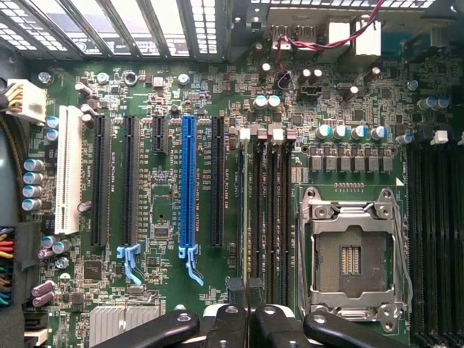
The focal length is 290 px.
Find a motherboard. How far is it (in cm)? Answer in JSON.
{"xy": [189, 179], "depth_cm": 19.9}
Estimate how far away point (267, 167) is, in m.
0.207
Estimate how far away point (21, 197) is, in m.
0.199
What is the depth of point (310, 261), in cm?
20.4
